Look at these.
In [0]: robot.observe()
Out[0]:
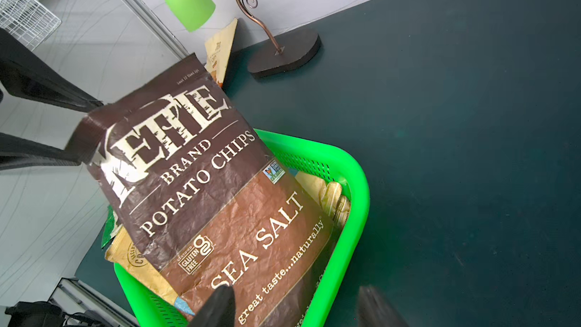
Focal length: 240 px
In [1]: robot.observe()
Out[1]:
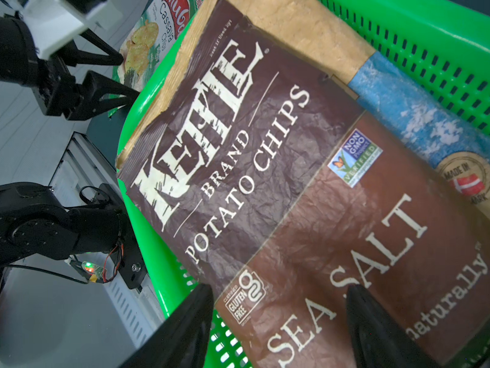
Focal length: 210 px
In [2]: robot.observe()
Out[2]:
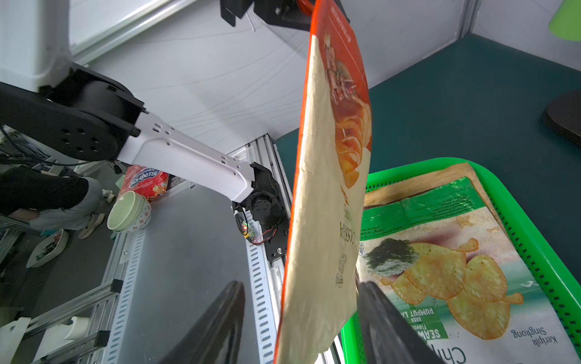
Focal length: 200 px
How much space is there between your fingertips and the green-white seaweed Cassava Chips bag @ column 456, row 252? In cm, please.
26.7cm

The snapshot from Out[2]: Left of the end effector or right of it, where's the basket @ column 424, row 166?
right

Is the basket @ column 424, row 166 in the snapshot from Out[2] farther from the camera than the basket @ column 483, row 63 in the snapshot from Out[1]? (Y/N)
Y

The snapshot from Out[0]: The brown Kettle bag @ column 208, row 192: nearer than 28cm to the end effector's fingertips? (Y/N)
Y

